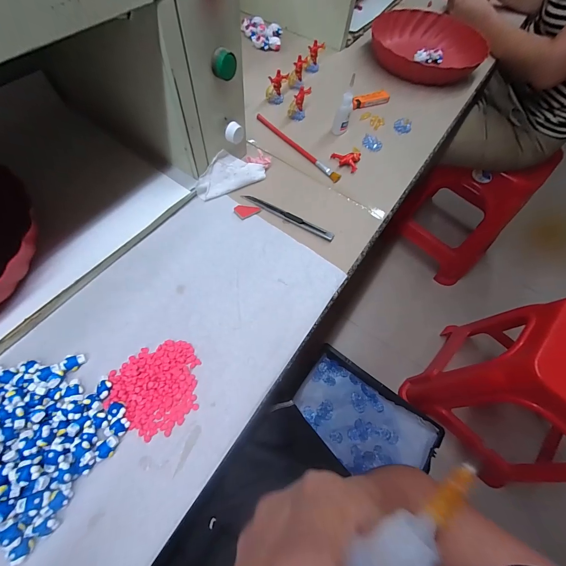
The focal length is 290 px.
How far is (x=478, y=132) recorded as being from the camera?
2.560 ft

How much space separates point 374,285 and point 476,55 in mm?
735

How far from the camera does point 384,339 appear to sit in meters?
1.123

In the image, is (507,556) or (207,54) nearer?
(507,556)

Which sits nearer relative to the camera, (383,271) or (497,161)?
(497,161)

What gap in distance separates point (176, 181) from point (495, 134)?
32.97 inches

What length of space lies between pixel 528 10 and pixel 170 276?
3.671 ft

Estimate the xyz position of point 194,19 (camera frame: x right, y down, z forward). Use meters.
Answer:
(-0.085, -0.252, 0.275)

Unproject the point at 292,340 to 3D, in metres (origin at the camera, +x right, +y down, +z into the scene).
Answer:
(0.011, 0.066, 0.330)

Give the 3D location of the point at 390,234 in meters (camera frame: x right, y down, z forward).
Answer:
(0.418, -0.188, 1.120)

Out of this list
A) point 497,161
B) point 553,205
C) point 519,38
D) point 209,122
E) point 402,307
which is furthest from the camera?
point 553,205

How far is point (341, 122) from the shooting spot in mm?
490

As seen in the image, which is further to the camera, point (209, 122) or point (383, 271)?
point (383, 271)

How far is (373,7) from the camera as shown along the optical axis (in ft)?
2.315

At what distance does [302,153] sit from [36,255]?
39.1 centimetres

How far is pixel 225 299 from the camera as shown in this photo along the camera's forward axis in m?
0.349

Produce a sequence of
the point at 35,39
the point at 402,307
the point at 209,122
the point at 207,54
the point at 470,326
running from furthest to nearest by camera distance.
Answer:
the point at 402,307
the point at 470,326
the point at 209,122
the point at 207,54
the point at 35,39

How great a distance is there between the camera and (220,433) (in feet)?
0.934

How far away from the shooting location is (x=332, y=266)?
15.03 inches

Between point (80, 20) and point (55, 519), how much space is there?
1.290ft

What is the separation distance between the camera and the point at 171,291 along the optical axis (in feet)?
1.145

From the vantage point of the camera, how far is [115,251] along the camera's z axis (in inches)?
13.89

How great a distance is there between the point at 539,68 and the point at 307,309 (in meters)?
0.779
